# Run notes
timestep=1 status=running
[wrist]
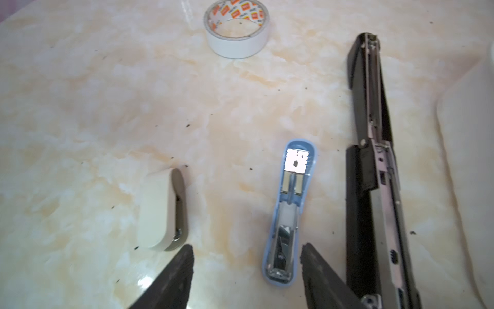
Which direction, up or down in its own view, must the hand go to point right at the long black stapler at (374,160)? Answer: Up
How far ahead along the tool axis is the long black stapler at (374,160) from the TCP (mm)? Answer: 68 mm
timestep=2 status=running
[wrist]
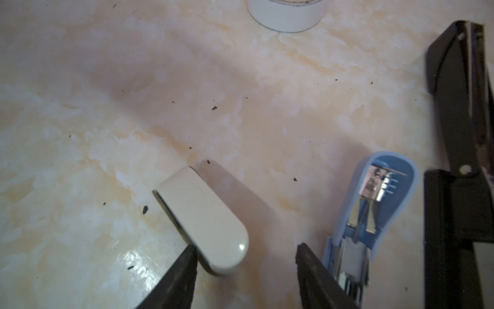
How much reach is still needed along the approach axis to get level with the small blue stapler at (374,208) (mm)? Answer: 16 mm
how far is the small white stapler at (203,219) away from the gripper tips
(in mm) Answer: 29 mm
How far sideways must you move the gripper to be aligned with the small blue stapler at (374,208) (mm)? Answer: Right: 78 mm
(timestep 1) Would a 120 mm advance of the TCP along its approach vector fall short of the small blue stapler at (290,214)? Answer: No
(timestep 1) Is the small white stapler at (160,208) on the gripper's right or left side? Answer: Left
